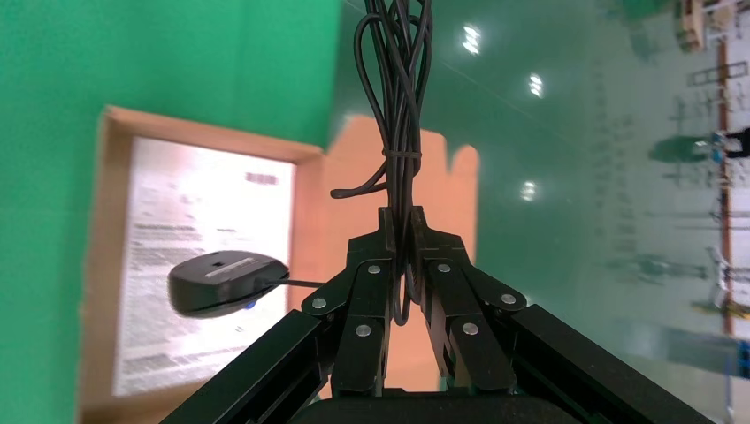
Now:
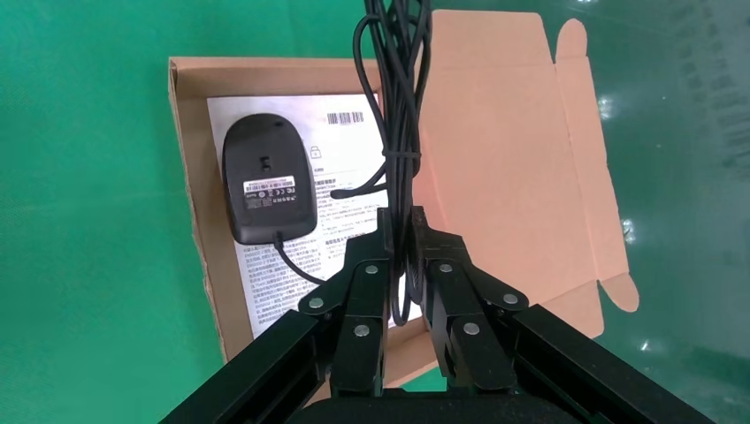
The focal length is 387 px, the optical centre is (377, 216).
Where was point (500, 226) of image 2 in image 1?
hidden
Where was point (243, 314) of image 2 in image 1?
[114, 336]
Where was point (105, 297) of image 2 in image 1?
out of view
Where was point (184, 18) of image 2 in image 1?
[135, 63]
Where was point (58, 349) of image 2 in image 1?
out of view
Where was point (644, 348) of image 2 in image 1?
hidden
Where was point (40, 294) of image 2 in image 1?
out of view
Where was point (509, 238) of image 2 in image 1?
hidden
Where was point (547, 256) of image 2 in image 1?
[405, 331]
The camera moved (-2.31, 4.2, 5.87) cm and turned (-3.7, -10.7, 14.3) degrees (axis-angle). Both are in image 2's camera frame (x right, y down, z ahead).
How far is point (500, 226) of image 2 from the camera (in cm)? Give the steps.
Match in image 1: hidden, so can't triangulate
Depth: about 34.4 cm
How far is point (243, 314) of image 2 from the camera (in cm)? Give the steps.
Match in image 1: (114, 336)
Lens distortion: small
With the camera's turn undone = (114, 336) rotated by (3.7, 10.7, -14.3) degrees = (242, 346)
Disparity in y = 346 - 314 = 32 px
Pixels from centre = 346 - 216 = 130 px
Depth = (focal length * move down - pixels from centre * move ahead) / disparity = (387 * 4.2 - 130 * 5.87) / 32 = (1625.4 - 763.1) / 32 = 862.3 / 32 = 26.9 cm
